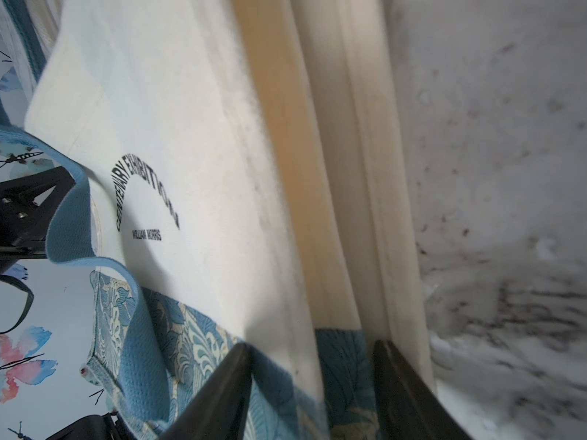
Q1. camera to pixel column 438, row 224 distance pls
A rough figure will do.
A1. Approximately 7 cm.

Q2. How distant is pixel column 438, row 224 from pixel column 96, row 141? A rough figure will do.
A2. The distance is about 21 cm.

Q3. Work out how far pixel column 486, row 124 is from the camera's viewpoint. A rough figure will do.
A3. Roughly 6 cm from the viewpoint.

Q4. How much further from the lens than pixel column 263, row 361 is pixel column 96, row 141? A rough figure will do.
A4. Just about 9 cm.

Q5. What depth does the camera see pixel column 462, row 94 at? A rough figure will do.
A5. The depth is 6 cm.

